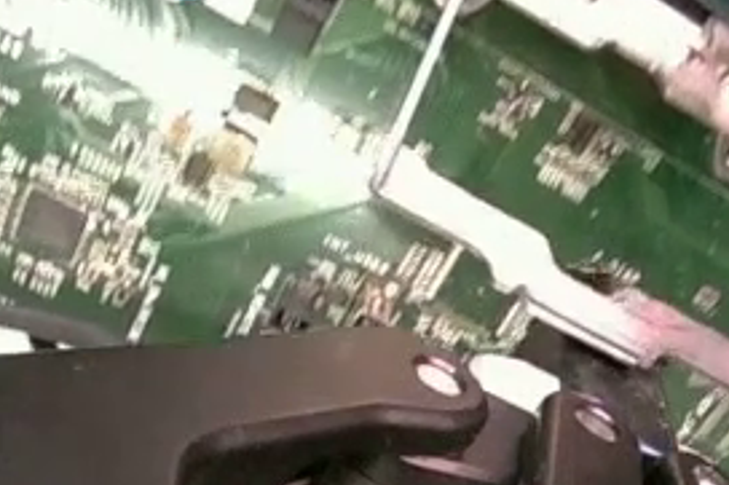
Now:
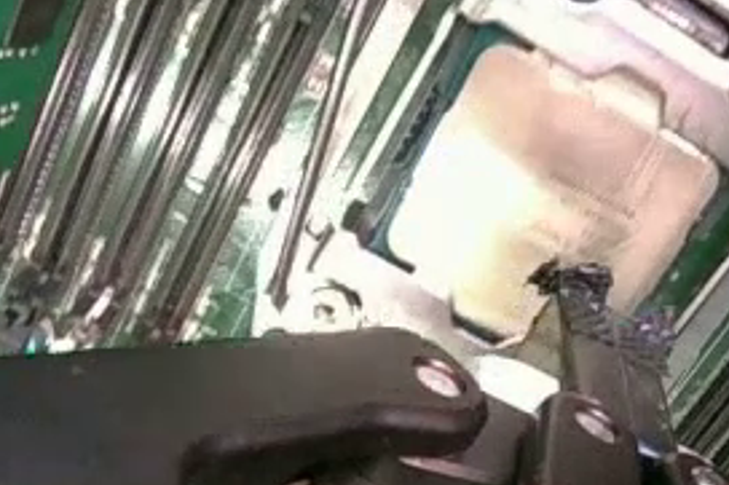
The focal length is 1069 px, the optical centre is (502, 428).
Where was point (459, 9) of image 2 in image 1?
out of view
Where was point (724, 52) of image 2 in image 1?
out of view
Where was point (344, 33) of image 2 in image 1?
out of view
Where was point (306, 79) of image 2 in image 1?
out of view
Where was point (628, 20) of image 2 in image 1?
out of view
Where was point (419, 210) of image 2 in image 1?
out of view
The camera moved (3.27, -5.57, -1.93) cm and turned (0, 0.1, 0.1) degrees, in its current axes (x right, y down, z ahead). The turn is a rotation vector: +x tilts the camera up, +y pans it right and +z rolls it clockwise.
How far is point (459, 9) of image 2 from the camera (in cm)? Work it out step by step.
Same point in image 1: out of view, so can't triangulate
Depth ≈ 15.6 cm
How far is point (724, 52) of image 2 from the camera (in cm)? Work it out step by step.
Same point in image 1: out of view, so can't triangulate
Depth ≈ 16.1 cm
